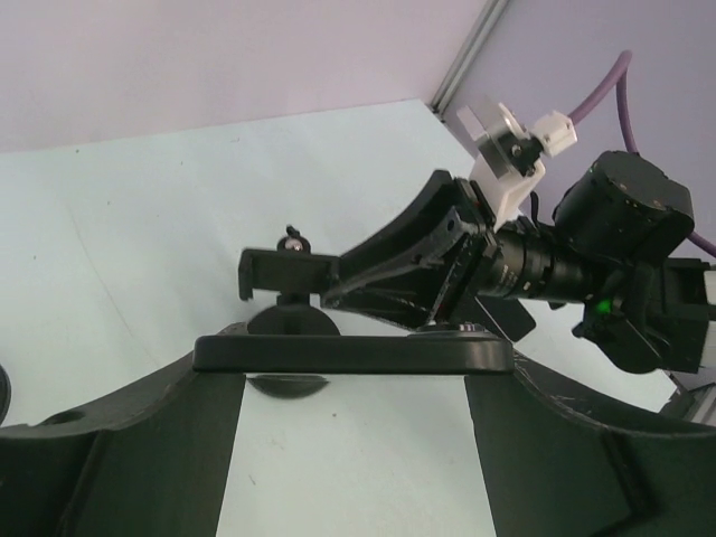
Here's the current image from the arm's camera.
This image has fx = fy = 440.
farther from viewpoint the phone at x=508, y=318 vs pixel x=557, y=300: phone at x=508, y=318
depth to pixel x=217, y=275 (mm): 518
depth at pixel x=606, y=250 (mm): 291
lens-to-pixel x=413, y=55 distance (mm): 784
